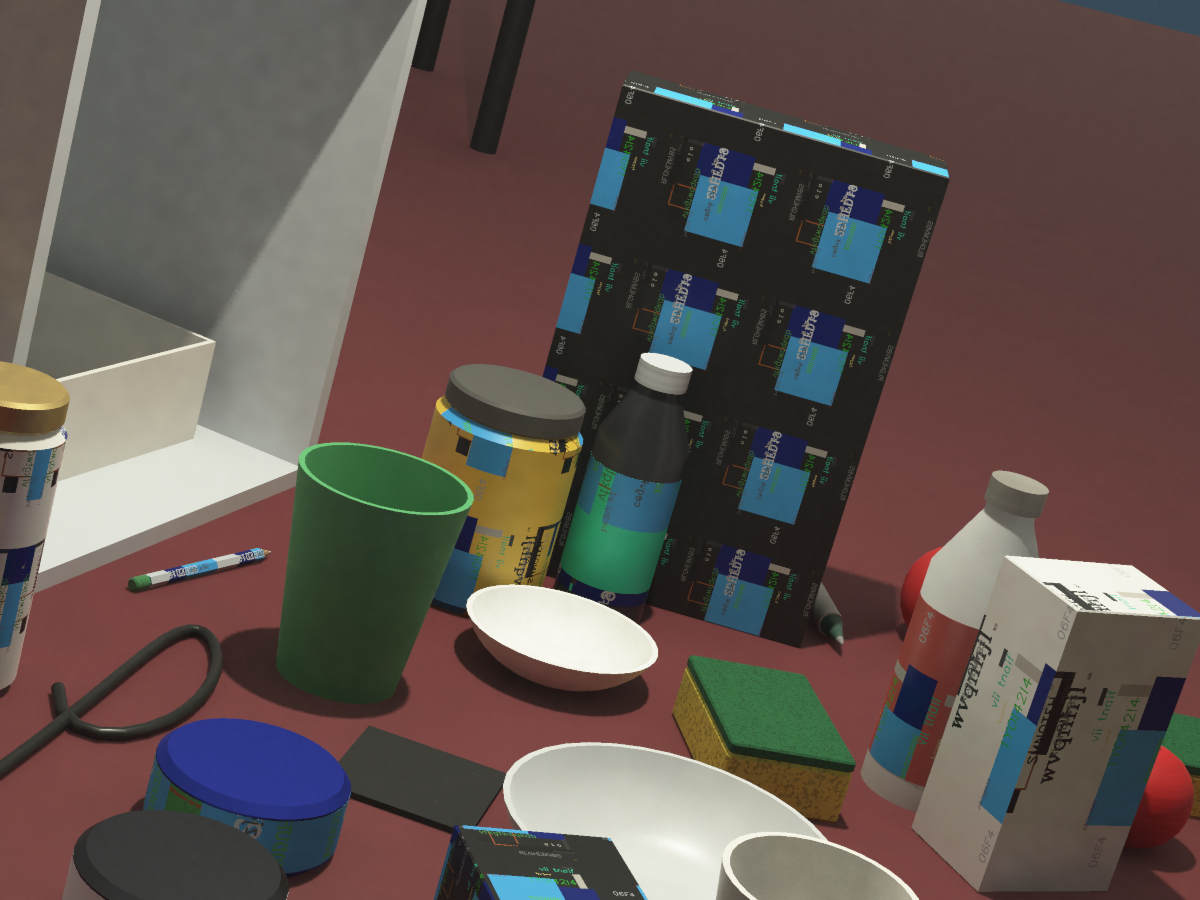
Query: Is distance camera to the bottle seen at x=629, y=491 smaller than 2 feet? True or false?
Result: false
Query: Tell me the distance from the viewpoint to the box seen at x=1056, y=725.
Result: about 3.9 feet
Query: How far from the bottle seen at x=629, y=491 is the pencil seen at x=196, y=569?
Result: about 0.8 feet
